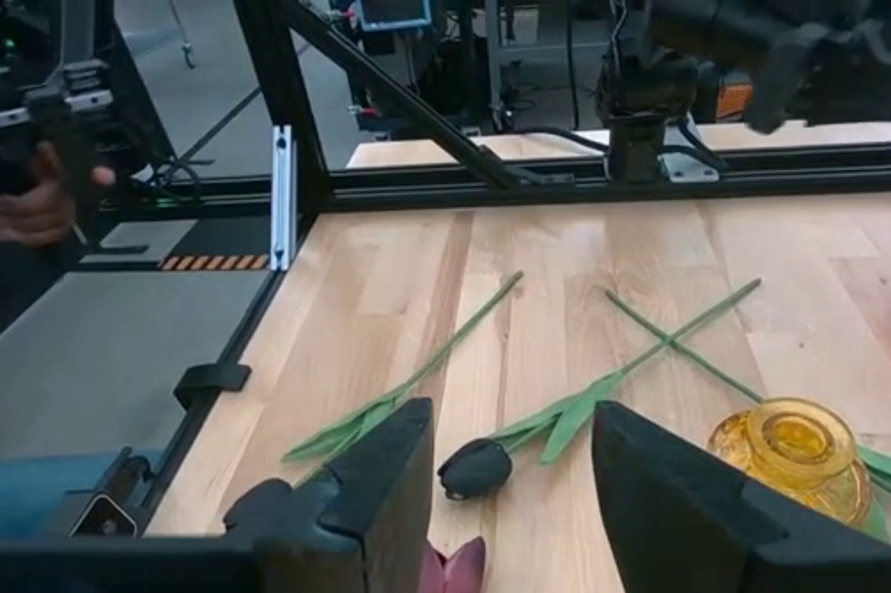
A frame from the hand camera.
- If someone pokes the left side of the maroon tulip @ (450, 583) from the camera's perspective, does it slide closer or farther with respect to the green stem @ (888, 487)?
- Closer
- If the arm picks up objects in order from the left of the image to the right, which does it grab first, the green stem @ (888, 487) or the maroon tulip @ (450, 583)?
- The maroon tulip
- If a waterline drawn on the image rose steadily from its bottom edge, which of the green stem @ (888, 487) or the maroon tulip @ (450, 583) would it reach last?
- The green stem
